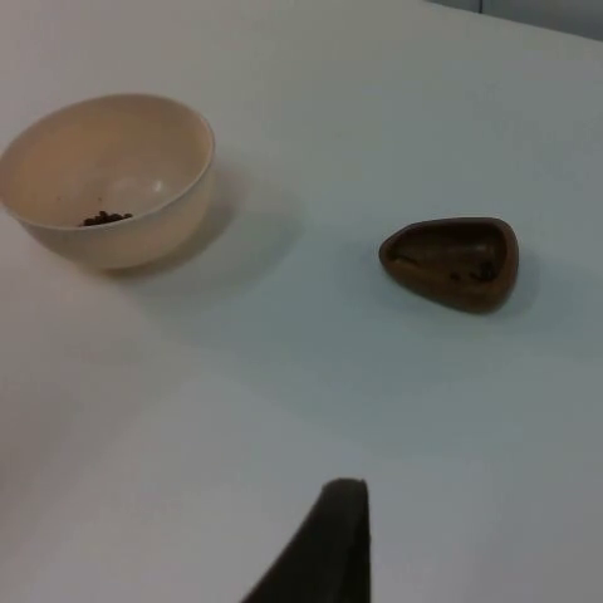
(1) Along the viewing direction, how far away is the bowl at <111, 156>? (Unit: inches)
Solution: 23.0 in
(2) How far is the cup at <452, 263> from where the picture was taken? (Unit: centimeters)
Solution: 52.8 cm
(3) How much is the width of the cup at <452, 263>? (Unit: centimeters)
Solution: 9.2 cm
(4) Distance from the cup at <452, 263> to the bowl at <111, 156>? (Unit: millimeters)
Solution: 275 mm
